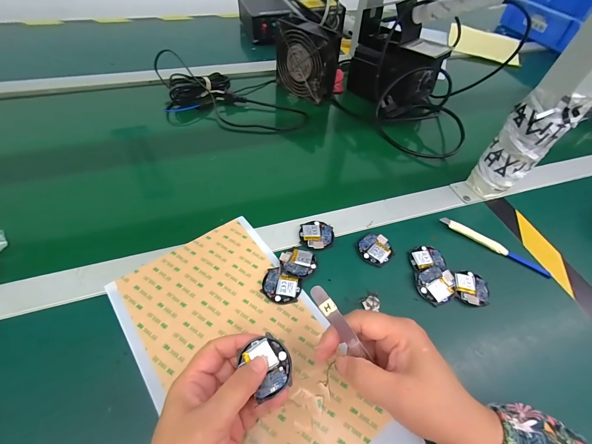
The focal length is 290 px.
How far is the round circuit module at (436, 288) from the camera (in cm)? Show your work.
Edge pixels: (435, 266), (435, 306)
Real size ~ 4.7 cm
Apparent size = 306 - 266 = 40 px
Depth = focal length * real size / apparent size = 290 * 4.7 / 40 = 34.1 cm
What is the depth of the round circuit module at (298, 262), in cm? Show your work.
Edge pixels: (280, 262), (316, 262)
Real size ~ 4.3 cm
Apparent size = 316 - 280 = 36 px
Depth = focal length * real size / apparent size = 290 * 4.3 / 36 = 34.6 cm
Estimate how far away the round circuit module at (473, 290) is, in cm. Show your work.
Edge pixels: (471, 271), (471, 305)
Real size ~ 3.9 cm
Apparent size = 305 - 271 = 34 px
Depth = focal length * real size / apparent size = 290 * 3.9 / 34 = 33.3 cm
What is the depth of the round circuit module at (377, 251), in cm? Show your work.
Edge pixels: (357, 250), (392, 250)
Real size ~ 4.5 cm
Apparent size = 392 - 357 = 35 px
Depth = focal length * real size / apparent size = 290 * 4.5 / 35 = 37.3 cm
